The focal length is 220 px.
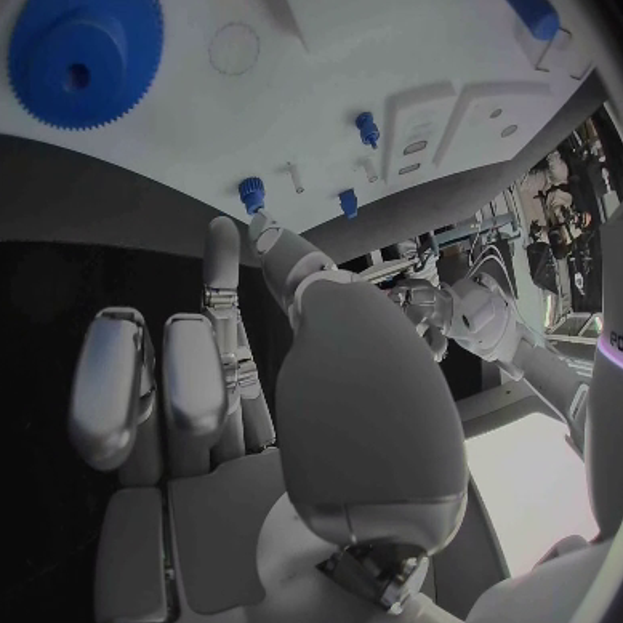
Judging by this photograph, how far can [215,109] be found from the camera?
9.4 centimetres

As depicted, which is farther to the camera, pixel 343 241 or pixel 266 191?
pixel 343 241

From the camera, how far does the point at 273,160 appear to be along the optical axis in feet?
0.517

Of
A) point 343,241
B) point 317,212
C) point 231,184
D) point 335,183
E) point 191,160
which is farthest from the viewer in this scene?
point 343,241

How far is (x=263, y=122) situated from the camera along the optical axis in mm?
117

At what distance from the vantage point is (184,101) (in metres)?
0.080

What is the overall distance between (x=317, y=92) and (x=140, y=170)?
0.121 m

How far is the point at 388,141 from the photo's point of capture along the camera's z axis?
16.6 centimetres

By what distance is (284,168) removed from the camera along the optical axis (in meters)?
0.172

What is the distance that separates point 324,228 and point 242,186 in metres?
0.222

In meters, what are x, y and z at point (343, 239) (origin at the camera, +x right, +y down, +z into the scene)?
(0.072, -0.127, 0.471)

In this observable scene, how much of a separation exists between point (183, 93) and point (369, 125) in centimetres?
12.2

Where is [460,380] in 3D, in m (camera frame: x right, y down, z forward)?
(2.138, 0.737, 2.665)

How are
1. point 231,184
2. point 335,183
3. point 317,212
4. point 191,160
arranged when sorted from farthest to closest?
point 317,212
point 335,183
point 231,184
point 191,160

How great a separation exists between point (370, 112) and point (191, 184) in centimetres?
14.2

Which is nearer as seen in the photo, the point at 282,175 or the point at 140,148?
the point at 140,148

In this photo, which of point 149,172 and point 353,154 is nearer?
point 149,172

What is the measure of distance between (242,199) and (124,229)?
12.2 centimetres

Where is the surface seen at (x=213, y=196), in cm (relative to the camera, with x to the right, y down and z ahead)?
(-8.3, -8.3, 16.8)

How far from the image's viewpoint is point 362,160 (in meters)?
0.194

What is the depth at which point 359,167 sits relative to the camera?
0.670 ft

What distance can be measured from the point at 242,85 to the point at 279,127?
0.041m

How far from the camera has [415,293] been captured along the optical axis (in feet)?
1.000
